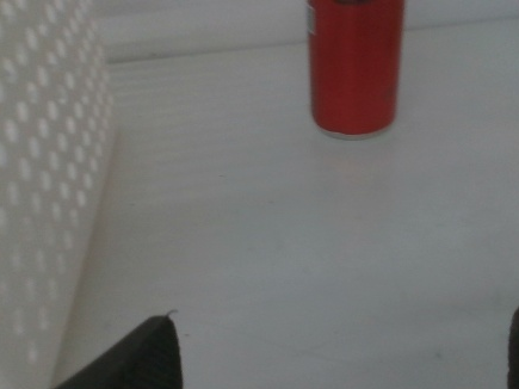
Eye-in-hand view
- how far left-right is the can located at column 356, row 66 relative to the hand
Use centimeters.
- 1.5 cm to the right
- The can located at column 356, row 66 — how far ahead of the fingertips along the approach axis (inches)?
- around 8.6 in
